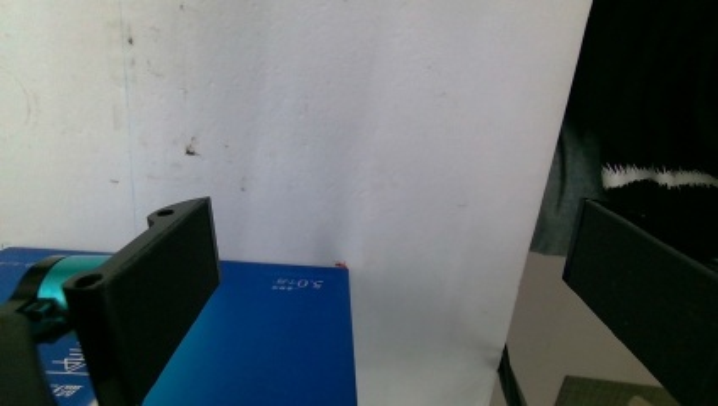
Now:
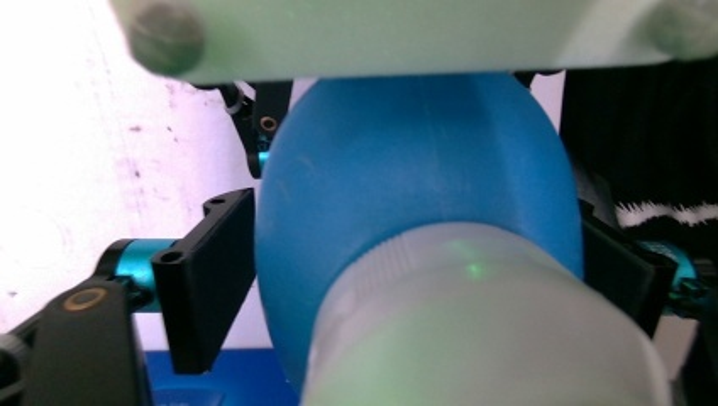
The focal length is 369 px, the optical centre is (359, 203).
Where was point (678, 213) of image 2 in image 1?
[659, 175]
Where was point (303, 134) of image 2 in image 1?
moved
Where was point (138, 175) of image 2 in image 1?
[131, 42]
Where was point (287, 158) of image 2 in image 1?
moved
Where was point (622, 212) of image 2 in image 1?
[608, 173]
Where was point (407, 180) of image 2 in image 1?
out of view
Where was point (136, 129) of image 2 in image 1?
out of view
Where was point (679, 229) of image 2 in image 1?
[659, 191]
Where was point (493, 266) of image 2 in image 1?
out of view
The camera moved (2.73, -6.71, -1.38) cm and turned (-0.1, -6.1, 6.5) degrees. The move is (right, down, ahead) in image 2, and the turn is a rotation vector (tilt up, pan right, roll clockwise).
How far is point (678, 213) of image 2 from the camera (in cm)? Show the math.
Match in image 1: (659, 175)
Lens distortion: small
Without the rotation = (659, 175) rotated by (0.1, 6.1, -6.5) degrees = (725, 132)
Shift in y = 132 − 213 = -81 px
Pixels from centre = 132 − 203 = -71 px
Depth = (focal length × move down − pixels from centre × move ahead) / shift = (369 × (-6.71) − (-71) × (-1.38)) / (-81) = (-2475.99 − 97.98) / (-81) = -2573.97 / (-81) = 31.8 cm
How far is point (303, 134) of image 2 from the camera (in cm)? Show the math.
Match in image 1: it moved, so can't triangulate
Estimated depth ≈ 7.2 cm
